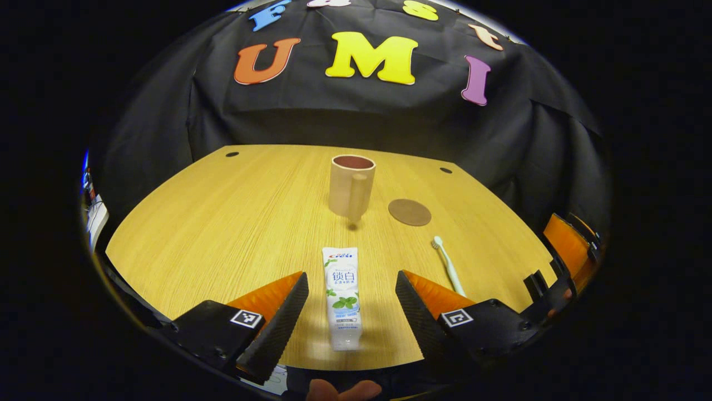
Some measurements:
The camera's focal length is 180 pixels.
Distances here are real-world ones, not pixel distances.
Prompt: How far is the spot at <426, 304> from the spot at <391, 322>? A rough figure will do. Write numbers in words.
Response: four inches

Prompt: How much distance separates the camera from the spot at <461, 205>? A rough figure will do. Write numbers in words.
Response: seventeen inches

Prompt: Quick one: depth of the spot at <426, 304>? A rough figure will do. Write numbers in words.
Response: four inches

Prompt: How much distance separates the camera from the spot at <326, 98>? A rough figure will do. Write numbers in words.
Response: twenty-five inches

